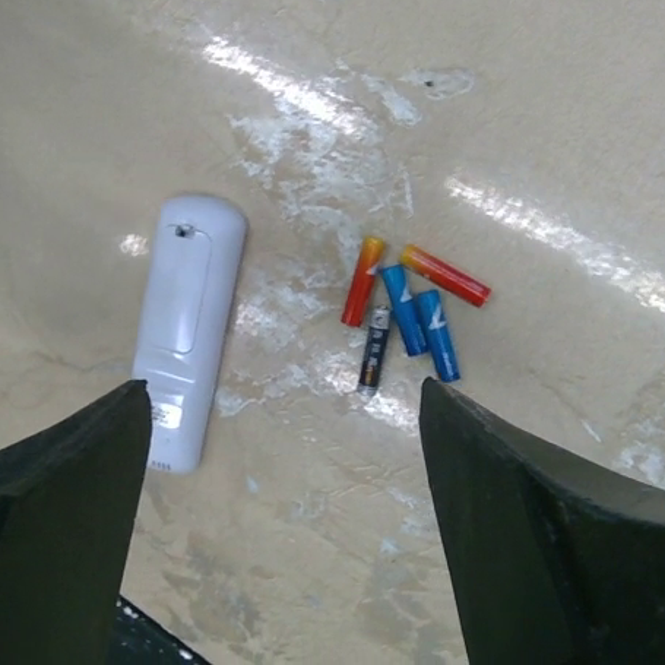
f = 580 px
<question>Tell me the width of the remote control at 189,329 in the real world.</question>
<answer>Approx. 4.5 cm</answer>
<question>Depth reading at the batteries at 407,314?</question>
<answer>Approx. 26.5 cm</answer>
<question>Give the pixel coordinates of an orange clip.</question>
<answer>There isn't an orange clip in this view.</answer>
